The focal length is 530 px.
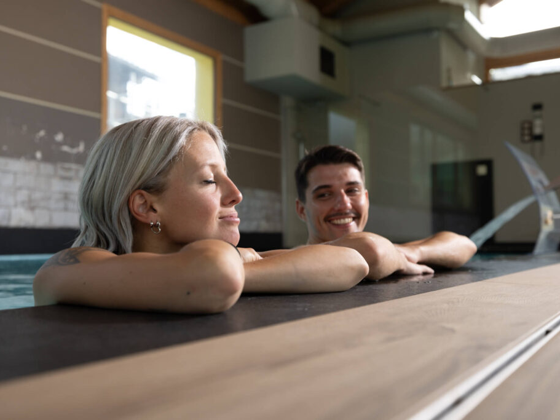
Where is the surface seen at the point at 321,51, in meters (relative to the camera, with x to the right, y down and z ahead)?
(0.73, -2.77, 9.21)

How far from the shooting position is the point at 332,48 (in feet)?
30.8

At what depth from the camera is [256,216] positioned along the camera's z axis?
9.04m

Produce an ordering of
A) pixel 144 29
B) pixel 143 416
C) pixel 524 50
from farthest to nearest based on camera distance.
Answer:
pixel 524 50 > pixel 144 29 > pixel 143 416

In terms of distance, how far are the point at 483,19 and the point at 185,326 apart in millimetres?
10040

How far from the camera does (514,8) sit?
354 inches

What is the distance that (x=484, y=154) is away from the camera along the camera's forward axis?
8.55 meters

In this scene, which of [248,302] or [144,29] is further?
[144,29]

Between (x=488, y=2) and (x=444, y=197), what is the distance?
367 centimetres

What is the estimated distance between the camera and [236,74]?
877 centimetres

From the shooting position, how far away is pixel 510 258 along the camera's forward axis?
13.0 feet

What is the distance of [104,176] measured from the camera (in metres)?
1.43

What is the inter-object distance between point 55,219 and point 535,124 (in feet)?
23.1

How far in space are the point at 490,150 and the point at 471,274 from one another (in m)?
7.01

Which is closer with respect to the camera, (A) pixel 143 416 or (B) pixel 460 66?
(A) pixel 143 416

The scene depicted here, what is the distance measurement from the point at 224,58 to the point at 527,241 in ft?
18.2

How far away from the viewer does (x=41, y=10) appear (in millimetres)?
6084

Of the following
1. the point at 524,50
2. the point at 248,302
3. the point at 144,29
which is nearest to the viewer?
the point at 248,302

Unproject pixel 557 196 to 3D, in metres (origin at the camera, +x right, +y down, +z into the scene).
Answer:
(3.73, -0.18, 7.06)

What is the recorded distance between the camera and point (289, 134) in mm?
9820

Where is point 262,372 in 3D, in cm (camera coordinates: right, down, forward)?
(-2, 17, 56)

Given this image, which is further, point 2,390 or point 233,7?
point 233,7

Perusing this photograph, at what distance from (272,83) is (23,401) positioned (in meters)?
8.86
